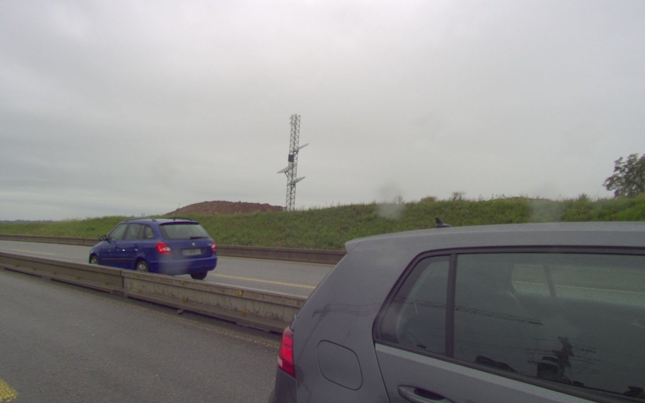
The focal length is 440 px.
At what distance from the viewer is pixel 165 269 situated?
9.46 metres

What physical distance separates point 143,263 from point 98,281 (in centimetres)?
95

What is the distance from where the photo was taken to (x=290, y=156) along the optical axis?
43.6 m

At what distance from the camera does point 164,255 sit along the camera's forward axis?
8.76 metres

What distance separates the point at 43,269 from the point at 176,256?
5.07 m

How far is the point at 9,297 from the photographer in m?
8.15

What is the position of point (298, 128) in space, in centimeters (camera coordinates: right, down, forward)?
(-259, -717, 4397)

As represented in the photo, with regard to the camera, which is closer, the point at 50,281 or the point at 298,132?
the point at 50,281

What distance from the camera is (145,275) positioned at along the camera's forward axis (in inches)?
303

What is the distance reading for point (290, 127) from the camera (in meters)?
43.9

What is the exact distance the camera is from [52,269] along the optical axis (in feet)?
35.6

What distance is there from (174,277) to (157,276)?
60 cm

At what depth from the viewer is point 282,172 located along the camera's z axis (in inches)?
1722

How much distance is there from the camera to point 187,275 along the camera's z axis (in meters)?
8.25

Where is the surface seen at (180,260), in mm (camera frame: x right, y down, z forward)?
(-2820, 1118, 8422)

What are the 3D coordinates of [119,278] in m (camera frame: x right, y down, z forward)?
(-4.11, 1.50, 8.54)

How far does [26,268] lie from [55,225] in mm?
50335

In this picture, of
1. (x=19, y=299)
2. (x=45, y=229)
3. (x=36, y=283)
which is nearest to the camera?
(x=19, y=299)

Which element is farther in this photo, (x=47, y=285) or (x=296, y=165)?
(x=296, y=165)

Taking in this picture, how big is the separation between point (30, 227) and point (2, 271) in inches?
2042

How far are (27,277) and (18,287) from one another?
236 centimetres

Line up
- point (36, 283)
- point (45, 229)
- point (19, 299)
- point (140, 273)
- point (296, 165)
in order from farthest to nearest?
point (45, 229) → point (296, 165) → point (36, 283) → point (140, 273) → point (19, 299)
